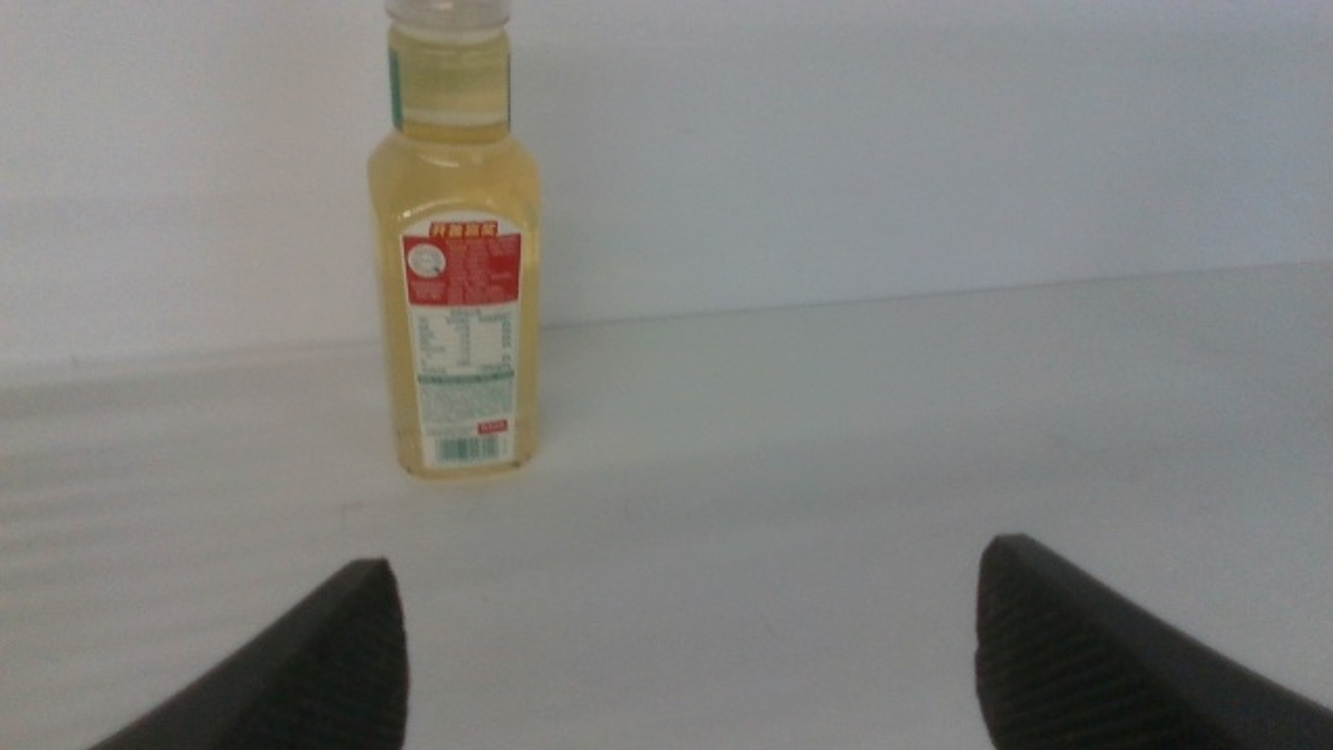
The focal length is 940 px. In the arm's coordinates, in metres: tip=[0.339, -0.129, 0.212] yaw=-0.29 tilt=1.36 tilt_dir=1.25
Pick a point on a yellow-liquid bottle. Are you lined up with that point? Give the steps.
Yellow-liquid bottle: at (461, 294)
Going straight down, the gripper lands: below the picture
Gap right in the picture ~ -0.071 m
Gap up in the picture ~ 0.229 m
Picture right, in the arm's axes = (cos(yaw), sin(yaw)) = (cos(-0.29), sin(-0.29)) = (0.958, -0.286)
Picture up, in the arm's axes = (-sin(yaw), cos(yaw)) = (0.286, 0.958)
Move = gap right * picture right + gap up * picture up = -0.071 * (0.958, -0.286) + 0.229 * (0.286, 0.958) = (-0.003, 0.240) m
Target = tip + move = (0.339, -0.129) + (-0.003, 0.240) = (0.336, 0.111) m
Length of the move = sqrt((-0.003)**2 + 0.240**2) = 0.240 m
Lined up (within 0.02 m)? 0.240 >= 0.02, so no
